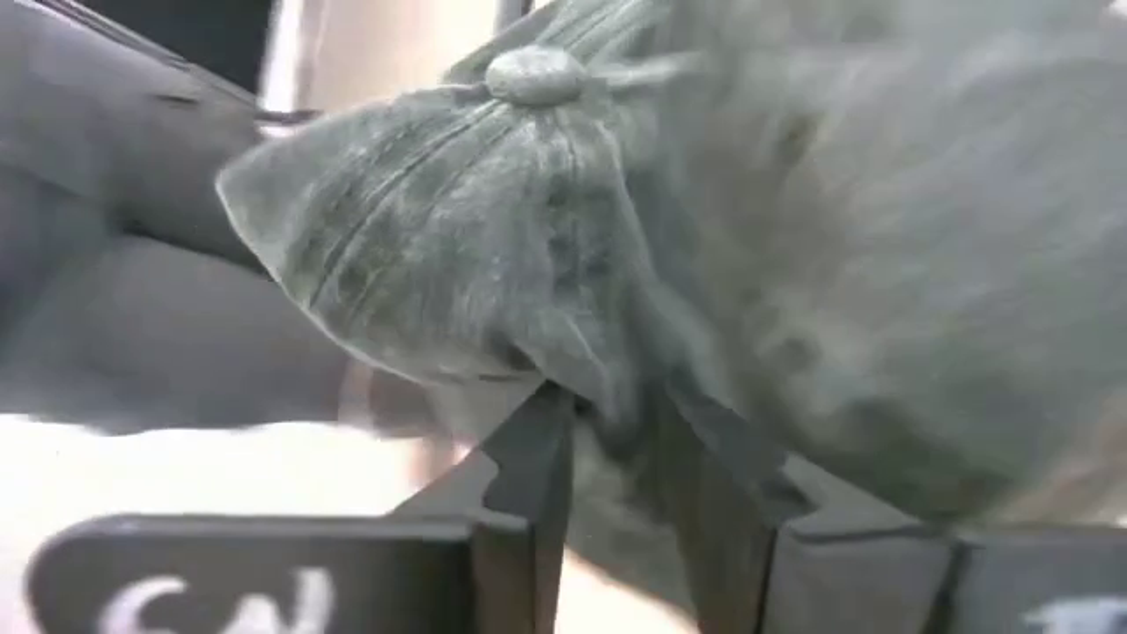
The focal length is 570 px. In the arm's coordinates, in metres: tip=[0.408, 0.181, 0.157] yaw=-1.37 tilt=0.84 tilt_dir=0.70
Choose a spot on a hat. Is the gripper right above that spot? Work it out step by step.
Hat: at (611, 409)
Spot straight below the gripper: (615, 411)
Error right in the picture ≈ 0.003 m
Error up in the picture ≈ -0.002 m
Picture right, in the arm's axes = (cos(yaw), sin(yaw)) = (cos(-1.37), sin(-1.37)) = (0.199, -0.980)
Picture up, in the arm's axes = (-sin(yaw), cos(yaw)) = (0.980, 0.199)
Move = error right * picture right + error up * picture up = 0.003 * (0.199, -0.980) + (-0.002) * (0.980, 0.199) = (-0.001, -0.003) m
Target = tip + move = (0.408, 0.181) + (-0.001, -0.003) = (0.407, 0.178) m
Distance to move = sqrt((-0.001)^2 + (-0.003)^2) = 0.003 m
Lined up (within 0.02 m)? 0.003 < 0.02, so yes
